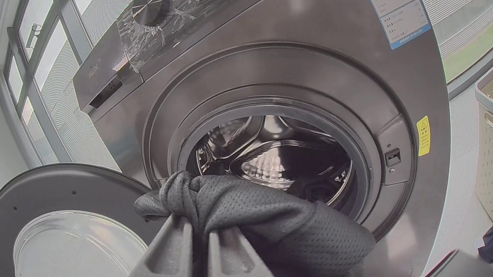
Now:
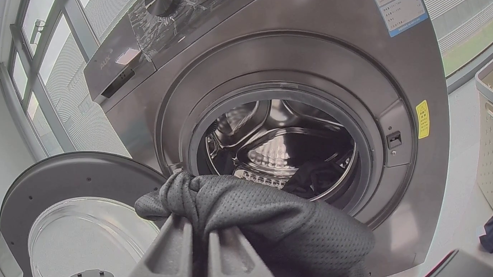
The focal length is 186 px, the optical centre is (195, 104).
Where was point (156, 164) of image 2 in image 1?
[144, 178]
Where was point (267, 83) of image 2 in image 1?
[260, 98]
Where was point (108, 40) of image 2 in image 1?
[97, 49]
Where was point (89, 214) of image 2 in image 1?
[73, 228]
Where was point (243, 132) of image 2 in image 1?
[237, 143]
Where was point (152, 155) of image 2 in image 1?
[141, 169]
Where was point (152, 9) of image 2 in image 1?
[140, 18]
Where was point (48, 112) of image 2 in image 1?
[42, 117]
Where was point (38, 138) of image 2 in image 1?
[32, 143]
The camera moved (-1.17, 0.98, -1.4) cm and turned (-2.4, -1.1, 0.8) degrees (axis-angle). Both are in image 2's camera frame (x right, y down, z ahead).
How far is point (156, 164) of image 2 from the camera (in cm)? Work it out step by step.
Match in image 1: (144, 178)
Lens distortion: small
Without the rotation = (144, 178) rotated by (2.4, 1.1, -0.8) degrees = (150, 169)
Parallax in x = 150 - 156 = -6 px, too small to triangulate
Depth by eye ≈ 39.9 cm
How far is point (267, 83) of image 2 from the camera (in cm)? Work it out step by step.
Match in image 1: (260, 98)
Lens distortion: small
Without the rotation = (260, 98) rotated by (2.4, 1.1, -0.8) degrees = (264, 89)
Parallax in y = 89 - 83 = 6 px, too small to triangulate
Depth by eye ≈ 23.7 cm
